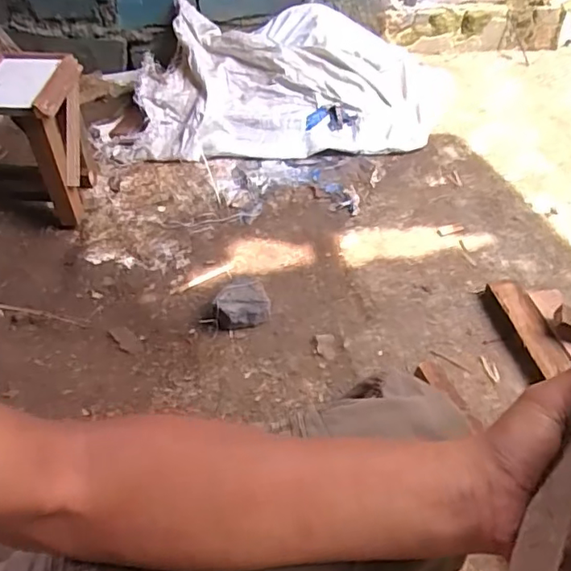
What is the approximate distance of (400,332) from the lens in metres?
1.030

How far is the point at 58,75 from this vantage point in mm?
1051

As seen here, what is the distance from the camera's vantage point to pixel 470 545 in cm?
32.2

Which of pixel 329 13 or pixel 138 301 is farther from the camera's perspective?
pixel 329 13

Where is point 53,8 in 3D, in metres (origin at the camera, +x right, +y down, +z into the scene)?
(-0.664, -0.796, 1.503)

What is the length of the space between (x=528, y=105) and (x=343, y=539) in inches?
59.80

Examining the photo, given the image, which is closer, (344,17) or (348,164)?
(348,164)

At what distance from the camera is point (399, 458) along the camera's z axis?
33.4 cm

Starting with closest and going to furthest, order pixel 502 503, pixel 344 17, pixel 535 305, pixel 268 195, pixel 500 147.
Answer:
pixel 502 503, pixel 535 305, pixel 268 195, pixel 500 147, pixel 344 17

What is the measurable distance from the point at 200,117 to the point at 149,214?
0.940 feet

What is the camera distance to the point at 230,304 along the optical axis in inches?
39.42

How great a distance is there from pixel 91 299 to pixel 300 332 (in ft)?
1.417

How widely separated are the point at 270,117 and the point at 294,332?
63.5 cm

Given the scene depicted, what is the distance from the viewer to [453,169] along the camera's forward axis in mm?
1323

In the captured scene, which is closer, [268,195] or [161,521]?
[161,521]

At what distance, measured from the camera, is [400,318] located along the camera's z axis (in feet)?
3.443

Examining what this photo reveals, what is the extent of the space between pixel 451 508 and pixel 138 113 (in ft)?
4.396

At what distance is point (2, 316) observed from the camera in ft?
3.552

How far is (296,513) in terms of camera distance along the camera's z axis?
1.073 ft

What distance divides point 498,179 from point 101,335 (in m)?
0.959

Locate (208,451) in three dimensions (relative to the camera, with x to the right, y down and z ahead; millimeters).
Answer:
(-47, 100, 349)

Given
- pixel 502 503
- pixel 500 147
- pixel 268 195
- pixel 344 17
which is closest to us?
pixel 502 503

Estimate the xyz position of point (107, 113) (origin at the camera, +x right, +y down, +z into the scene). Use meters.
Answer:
(-0.503, -0.489, 1.511)
